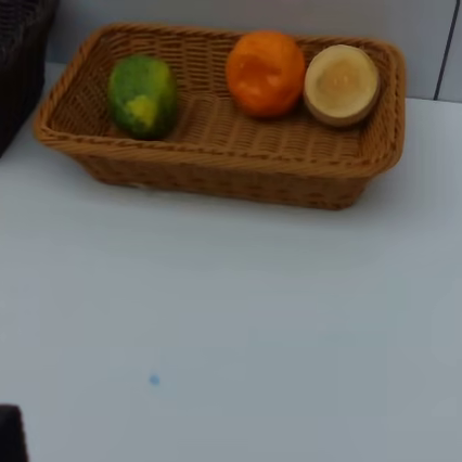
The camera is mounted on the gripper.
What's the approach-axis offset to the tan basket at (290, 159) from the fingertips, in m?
approx. 0.382 meters
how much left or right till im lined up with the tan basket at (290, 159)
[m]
right 0.028 meters
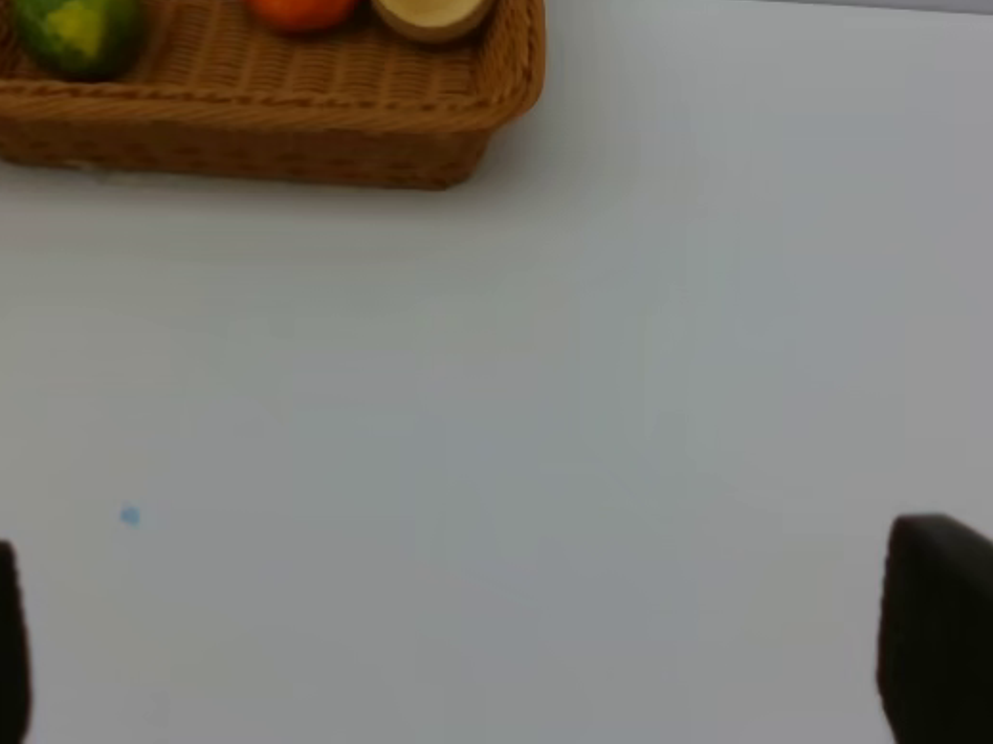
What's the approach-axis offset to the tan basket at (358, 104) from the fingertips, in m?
approx. 0.383 meters
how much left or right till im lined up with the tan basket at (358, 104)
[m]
left 0.027 meters
